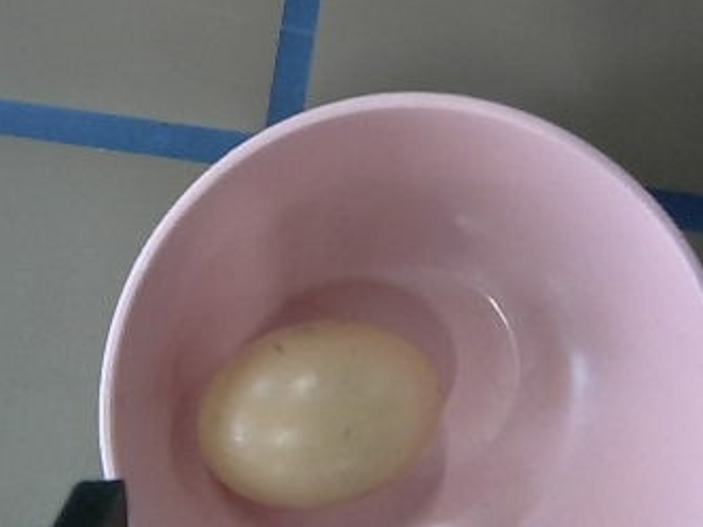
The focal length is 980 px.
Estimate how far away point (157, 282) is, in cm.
22.3
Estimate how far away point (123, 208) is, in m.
0.275
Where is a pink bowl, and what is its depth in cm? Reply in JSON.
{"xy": [447, 219], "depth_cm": 25.2}
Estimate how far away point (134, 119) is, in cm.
27.6
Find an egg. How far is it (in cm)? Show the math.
Location: (320, 413)
Opposite edges: (201, 442), (439, 383)
Size in pixels = sqrt((439 - 201)^2 + (442 - 383)^2) = 245 px
Physical size ≈ 6.0 cm
Distance from the camera = focal length * physical size / size in pixels = 980 * 6.0 / 245 = 24.0 cm
